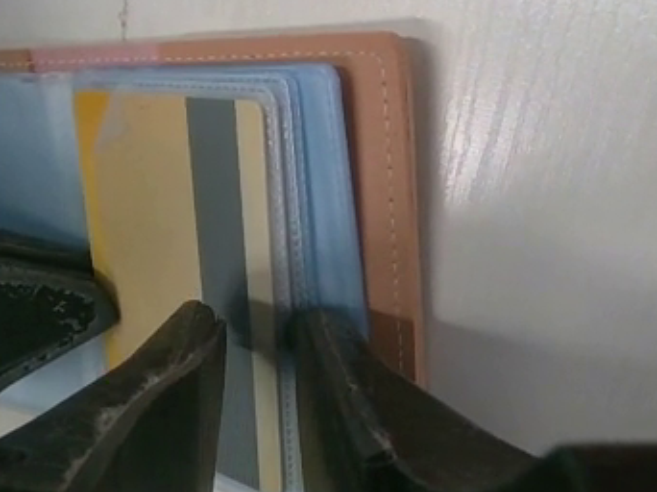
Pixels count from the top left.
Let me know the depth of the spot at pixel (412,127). 13.4 centimetres
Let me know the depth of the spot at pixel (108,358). 18.4 centimetres
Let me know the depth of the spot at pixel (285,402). 15.8 centimetres
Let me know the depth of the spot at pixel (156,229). 16.1 centimetres
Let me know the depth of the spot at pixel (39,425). 8.2 centimetres
